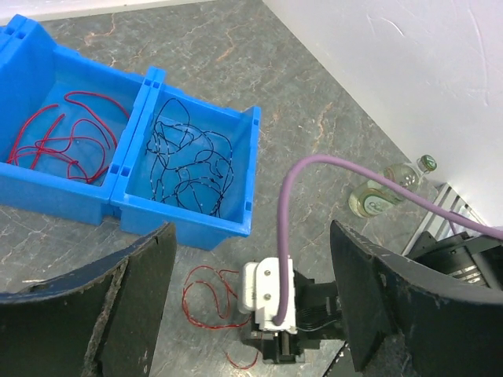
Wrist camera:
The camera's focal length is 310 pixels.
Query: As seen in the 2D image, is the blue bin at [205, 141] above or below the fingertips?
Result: The blue bin at [205, 141] appears above the fingertips in the 2D image.
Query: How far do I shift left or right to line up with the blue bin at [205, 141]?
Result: Looks like 8.1 cm to the left.
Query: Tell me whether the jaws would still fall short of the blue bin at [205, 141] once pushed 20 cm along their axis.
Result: Yep
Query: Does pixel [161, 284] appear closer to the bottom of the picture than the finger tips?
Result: Yep.
